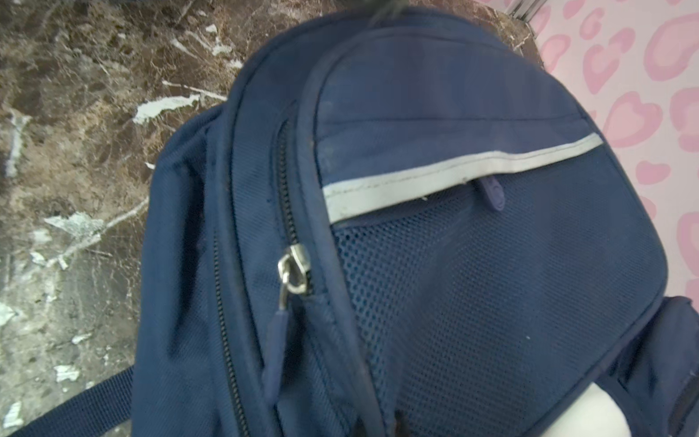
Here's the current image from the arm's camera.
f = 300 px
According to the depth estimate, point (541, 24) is 54.8 cm from the camera.
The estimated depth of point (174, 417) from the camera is 12.1 cm.
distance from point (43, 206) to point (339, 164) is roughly 20.8 cm
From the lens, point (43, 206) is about 20.0 cm away.
